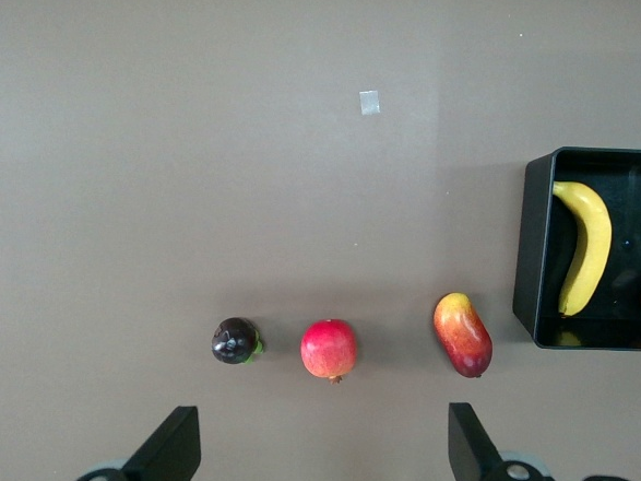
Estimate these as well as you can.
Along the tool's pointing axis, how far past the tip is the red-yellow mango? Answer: Approximately 15.4 inches.
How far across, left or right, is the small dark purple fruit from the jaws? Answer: 5.8 inches to the left.
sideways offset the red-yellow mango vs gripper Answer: 6.1 inches to the right.
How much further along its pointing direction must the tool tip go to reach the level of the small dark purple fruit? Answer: Approximately 15.3 inches.
